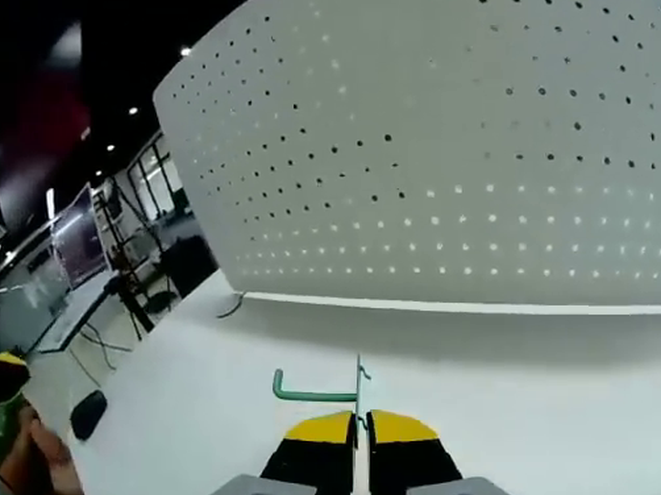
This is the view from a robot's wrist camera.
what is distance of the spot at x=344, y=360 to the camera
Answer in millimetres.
254 mm.
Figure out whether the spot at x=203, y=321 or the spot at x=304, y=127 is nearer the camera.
The spot at x=304, y=127.
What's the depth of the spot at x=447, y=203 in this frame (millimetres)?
215 mm.
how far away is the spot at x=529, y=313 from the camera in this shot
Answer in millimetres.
215 mm.
